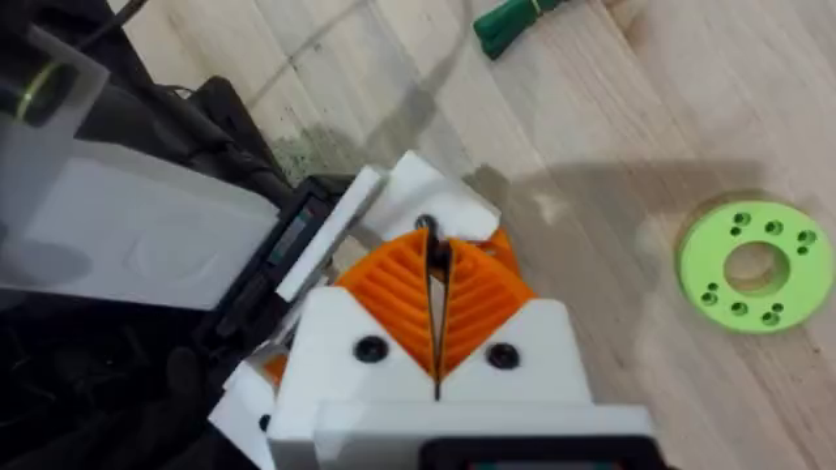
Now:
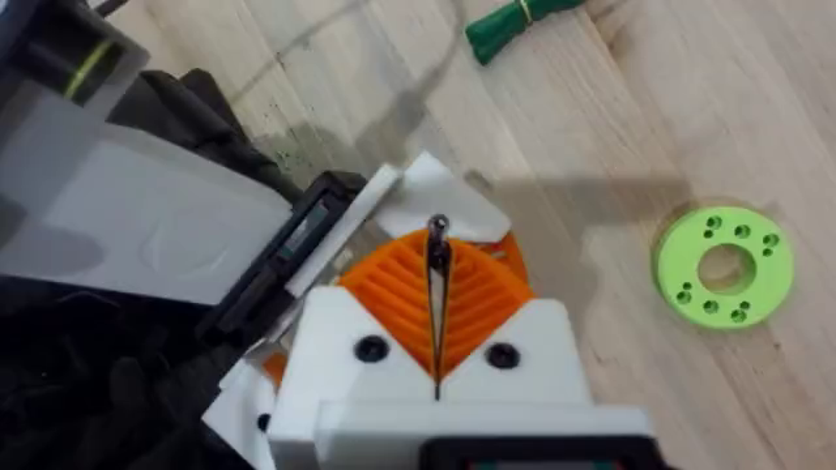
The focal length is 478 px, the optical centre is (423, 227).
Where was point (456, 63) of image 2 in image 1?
[465, 58]
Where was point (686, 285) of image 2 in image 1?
[712, 285]
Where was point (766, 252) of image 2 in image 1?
[801, 250]
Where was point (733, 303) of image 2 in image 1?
[764, 305]
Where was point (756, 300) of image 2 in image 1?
[791, 302]
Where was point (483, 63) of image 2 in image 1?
[493, 57]
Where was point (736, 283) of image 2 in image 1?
[768, 284]
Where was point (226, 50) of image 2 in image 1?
[242, 55]
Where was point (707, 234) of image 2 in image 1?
[734, 231]
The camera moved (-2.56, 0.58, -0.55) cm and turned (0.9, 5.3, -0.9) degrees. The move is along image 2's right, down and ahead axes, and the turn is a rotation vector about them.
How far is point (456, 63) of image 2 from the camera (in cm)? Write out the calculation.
Match in image 1: (465, 58)
Lens distortion: small
Without the rotation = (465, 58) rotated by (-0.9, -5.3, 0.9) degrees = (423, 67)
Parallax in x = 423 - 456 = -33 px
Pixels from centre = 423 - 423 = 0 px
Depth = (focal length * move right - pixels from centre * move ahead) / parallax = (478 * (-2.56) - 0 * (-0.55)) / (-33) = (-1223.68 - 0) / (-33) = -1223.68 / (-33) = 37.1 cm
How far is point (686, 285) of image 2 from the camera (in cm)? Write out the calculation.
Match in image 1: (712, 285)
Lens distortion: small
Without the rotation = (712, 285) rotated by (-0.9, -5.3, 0.9) degrees = (654, 294)
Parallax in x = 654 - 686 = -32 px
Pixels from centre = 654 - 423 = 231 px
Depth = (focal length * move right - pixels from centre * move ahead) / parallax = (478 * (-2.56) - 231 * (-0.55)) / (-32) = (-1223.68 - (-127.05)) / (-32) = -1096.63 / (-32) = 34.3 cm
